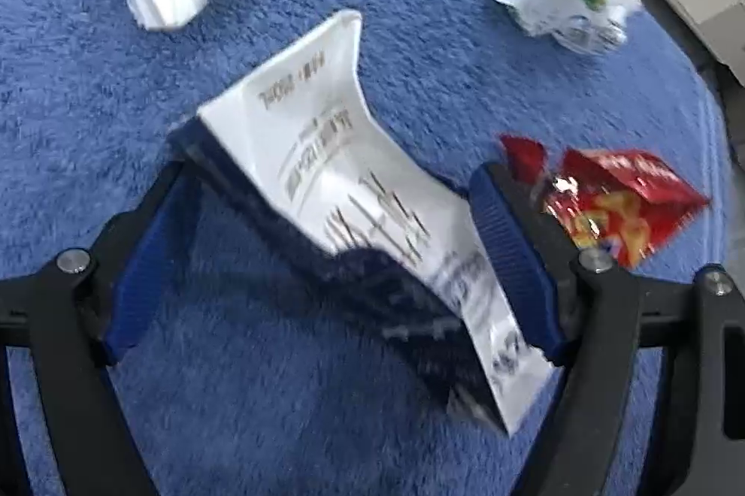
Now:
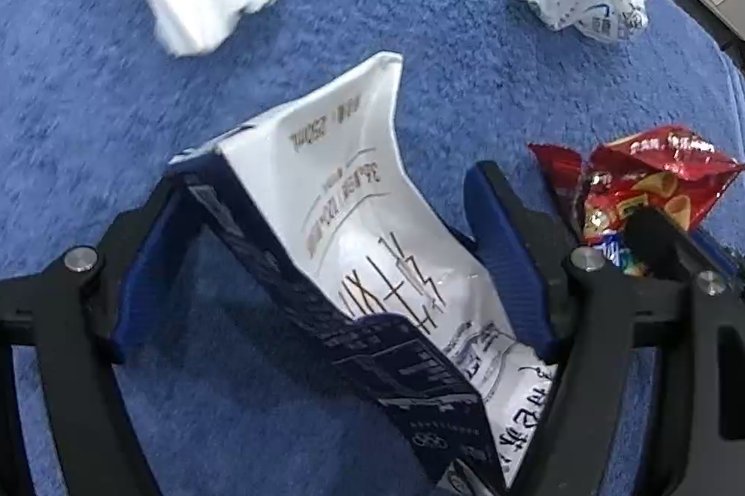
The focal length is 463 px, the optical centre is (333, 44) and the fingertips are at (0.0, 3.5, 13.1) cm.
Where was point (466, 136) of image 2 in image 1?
[428, 133]
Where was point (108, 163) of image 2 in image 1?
[69, 131]
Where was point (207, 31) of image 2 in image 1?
[178, 6]
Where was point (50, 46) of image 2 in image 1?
[22, 8]
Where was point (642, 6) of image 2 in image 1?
[621, 22]
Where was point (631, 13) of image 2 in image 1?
[609, 28]
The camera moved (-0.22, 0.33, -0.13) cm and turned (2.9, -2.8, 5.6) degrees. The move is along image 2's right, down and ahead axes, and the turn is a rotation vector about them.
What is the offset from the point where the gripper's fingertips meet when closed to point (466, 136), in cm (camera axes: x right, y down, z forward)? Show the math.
Same point in image 1: (428, 133)
Lens distortion: too large to triangulate
Depth by eye ≈ 16.1 cm
Right of the camera ≈ 4.8 cm
Down from the camera ≈ 3.3 cm
Offset = (right, down, depth) - fingertips = (4.8, 3.3, 16.1) - (0.0, 3.5, 13.1) = (4.8, -0.2, 3.0) cm
If I closed now, would that point be between the fingertips? no
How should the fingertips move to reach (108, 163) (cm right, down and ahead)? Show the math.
Same point in image 1: (69, 131)
Lens distortion: large, but it has little effect on this depth
Corrected for the turn = (69, 131) rotated by (-2.9, 2.8, -5.6) degrees = (106, 177)
Parallax in y = 177 - 163 = 14 px
Pixels from centre = 177 - 44 = 133 px
Depth = (focal length × move down - pixels from centre × move ahead) / parallax = (463 × 0.33 - 133 × (-0.13)) / 14 = (152.79 - (-17.29)) / 14 = 170.08 / 14 = 12.1 cm
Right of the camera ≈ -6.6 cm
Down from the camera ≈ 3.5 cm
Offset = (right, down, depth) - fingertips = (-6.6, 3.5, 12.1) - (0.0, 3.5, 13.1) = (-6.6, 0.0, -1.0) cm
If I closed now, would that point be between the fingertips? no
